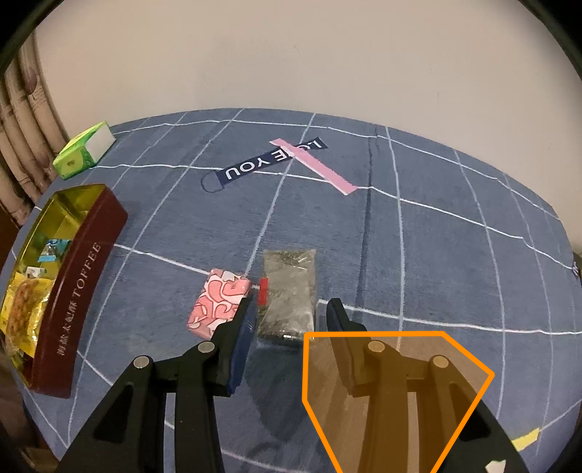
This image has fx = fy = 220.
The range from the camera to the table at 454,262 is 17.1 centimetres.
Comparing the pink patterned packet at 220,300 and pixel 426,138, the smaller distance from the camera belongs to the pink patterned packet at 220,300.
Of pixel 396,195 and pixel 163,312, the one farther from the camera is pixel 396,195.
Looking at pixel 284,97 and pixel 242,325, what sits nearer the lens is pixel 242,325.
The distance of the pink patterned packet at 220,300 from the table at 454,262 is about 20.5 centimetres.
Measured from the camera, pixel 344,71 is 25.1 centimetres away.
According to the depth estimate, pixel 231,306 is 13.4 centimetres from the camera.
